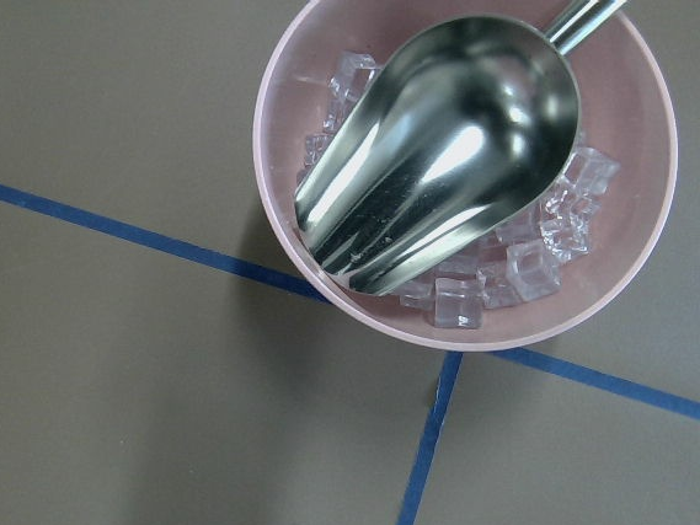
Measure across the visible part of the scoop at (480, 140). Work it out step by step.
True size ≈ 9.7 cm
Edge pixels: (384, 69), (545, 188)
Size in pixels = √((545 − 384)² + (188 − 69)²) = 200 px
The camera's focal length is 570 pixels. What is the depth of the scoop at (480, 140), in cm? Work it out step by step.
Depth = focal length × true size / size in pixels = 570 × 9.7 / 200 = 27.6 cm
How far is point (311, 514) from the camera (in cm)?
34.4
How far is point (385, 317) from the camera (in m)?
0.296
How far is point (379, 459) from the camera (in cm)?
34.6
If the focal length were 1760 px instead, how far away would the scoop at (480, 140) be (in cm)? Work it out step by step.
Depth = focal length × true size / size in pixels = 1760 × 9.7 / 200 = 85.4 cm
